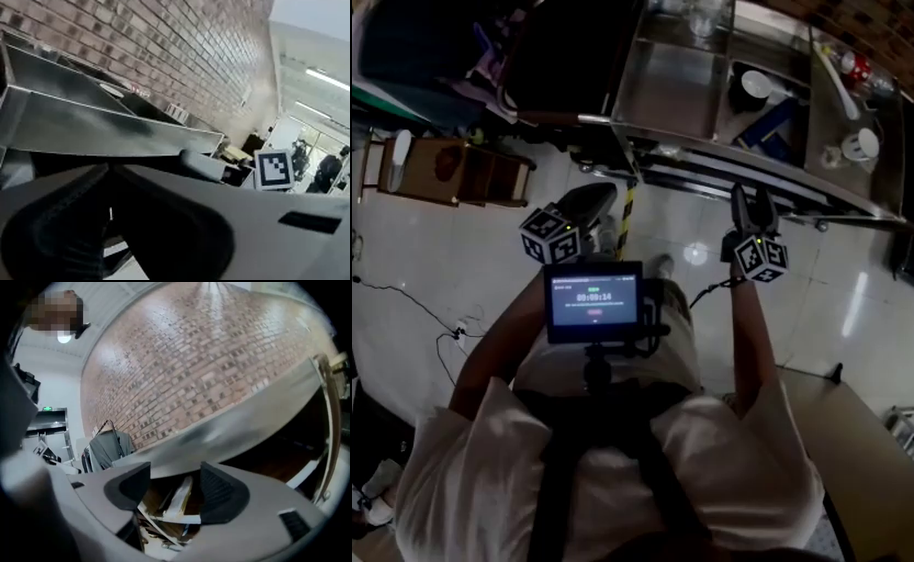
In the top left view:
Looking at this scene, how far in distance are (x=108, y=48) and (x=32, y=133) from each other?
0.671m

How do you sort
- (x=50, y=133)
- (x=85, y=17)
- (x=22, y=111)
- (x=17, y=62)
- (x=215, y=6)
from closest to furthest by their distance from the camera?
(x=22, y=111) < (x=50, y=133) < (x=17, y=62) < (x=85, y=17) < (x=215, y=6)

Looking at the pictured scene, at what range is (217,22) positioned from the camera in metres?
1.281

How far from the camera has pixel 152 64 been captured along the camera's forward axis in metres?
0.989

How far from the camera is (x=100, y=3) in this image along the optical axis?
1.826 feet

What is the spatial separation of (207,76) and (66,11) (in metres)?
1.288

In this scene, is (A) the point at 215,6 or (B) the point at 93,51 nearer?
(B) the point at 93,51

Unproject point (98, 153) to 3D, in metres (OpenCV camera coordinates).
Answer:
(-0.115, 0.026, 0.288)

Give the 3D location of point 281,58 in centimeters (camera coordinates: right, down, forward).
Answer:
(206.8, -133.0, 331.4)

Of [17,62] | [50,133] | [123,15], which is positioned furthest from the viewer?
[123,15]

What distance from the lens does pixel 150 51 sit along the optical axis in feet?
3.033

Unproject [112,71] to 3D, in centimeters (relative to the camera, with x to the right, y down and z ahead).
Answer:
(-28.3, -31.1, 80.4)

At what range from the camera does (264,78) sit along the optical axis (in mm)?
3406

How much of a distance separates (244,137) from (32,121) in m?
4.668

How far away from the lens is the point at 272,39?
9.024 feet

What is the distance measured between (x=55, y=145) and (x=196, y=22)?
1.181 meters

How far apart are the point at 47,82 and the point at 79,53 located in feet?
1.211

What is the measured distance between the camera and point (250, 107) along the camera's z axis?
351.8cm

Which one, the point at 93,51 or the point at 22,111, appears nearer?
the point at 22,111

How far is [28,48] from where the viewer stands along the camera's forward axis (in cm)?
36.2

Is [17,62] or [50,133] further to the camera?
[17,62]

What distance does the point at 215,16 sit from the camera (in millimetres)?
1218

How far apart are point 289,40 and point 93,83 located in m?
3.192
